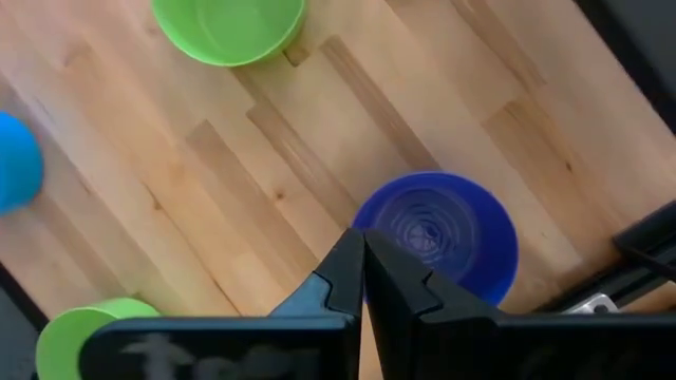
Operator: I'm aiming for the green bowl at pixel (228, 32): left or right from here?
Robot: Left
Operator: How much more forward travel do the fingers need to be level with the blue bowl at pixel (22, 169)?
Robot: 19.5 centimetres
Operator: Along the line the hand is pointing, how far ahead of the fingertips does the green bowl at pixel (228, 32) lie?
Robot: 21.6 centimetres
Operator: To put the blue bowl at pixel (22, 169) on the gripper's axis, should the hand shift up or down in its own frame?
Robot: Down
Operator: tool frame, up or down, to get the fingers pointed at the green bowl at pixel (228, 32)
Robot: Up
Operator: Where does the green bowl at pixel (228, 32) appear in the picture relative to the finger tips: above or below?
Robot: Above
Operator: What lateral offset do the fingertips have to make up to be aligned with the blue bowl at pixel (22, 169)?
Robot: Left 29.1 centimetres
